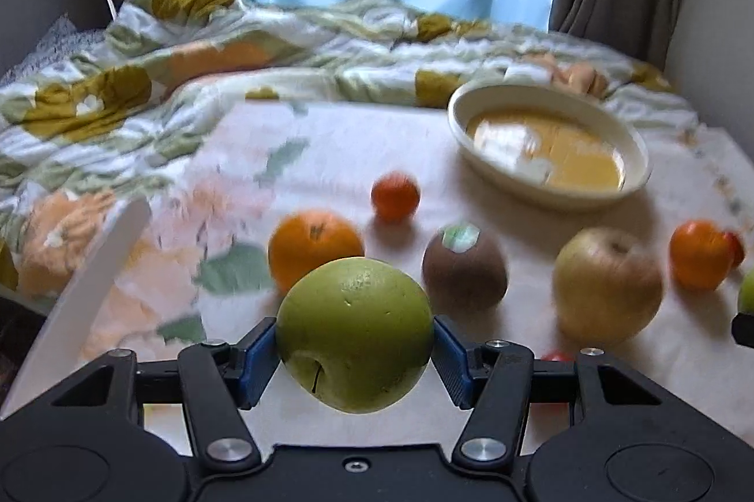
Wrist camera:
Prompt: Lowering the maximum range of a depth filter until one of the green apple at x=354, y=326 or the kiwi is dropped, which goes first?
Response: The kiwi

Prompt: If the camera fired its flash, would the green apple catch more of that light than the kiwi?
Response: Yes

